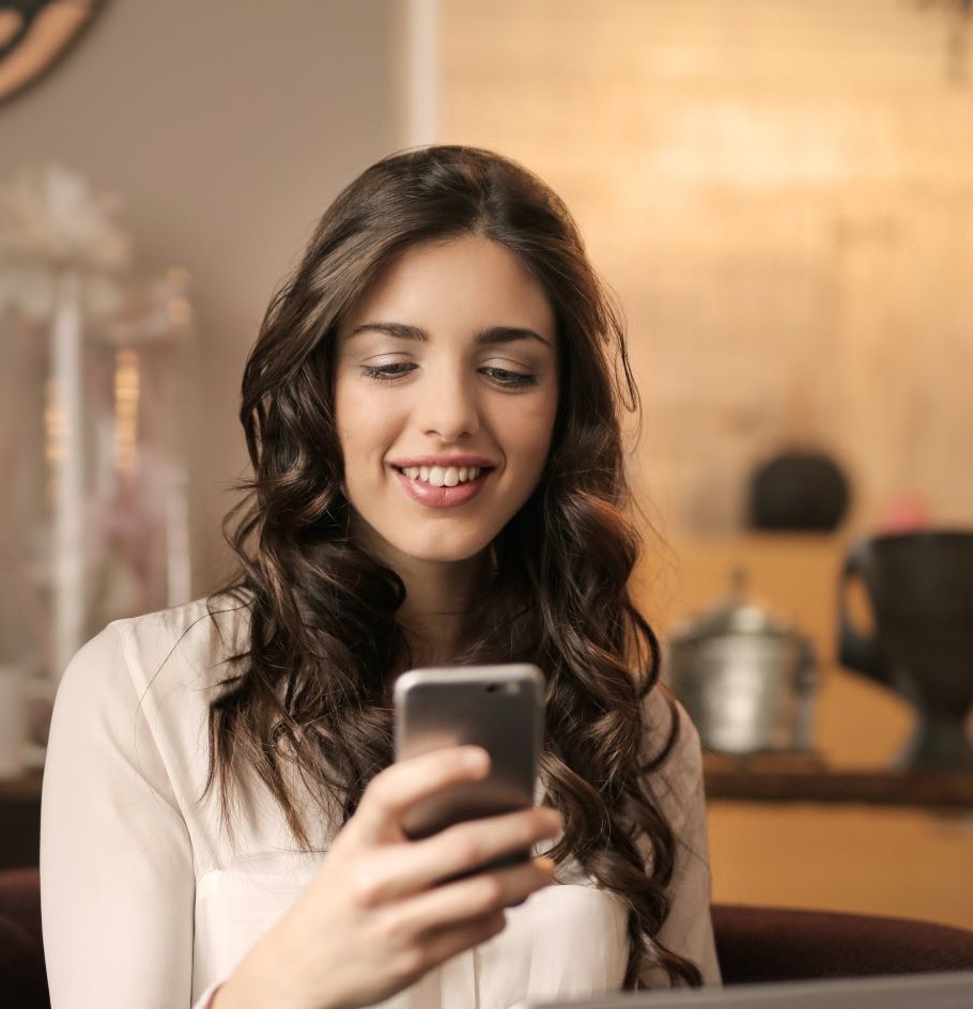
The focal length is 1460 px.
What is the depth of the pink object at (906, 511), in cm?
517.6
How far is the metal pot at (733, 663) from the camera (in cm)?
285.0
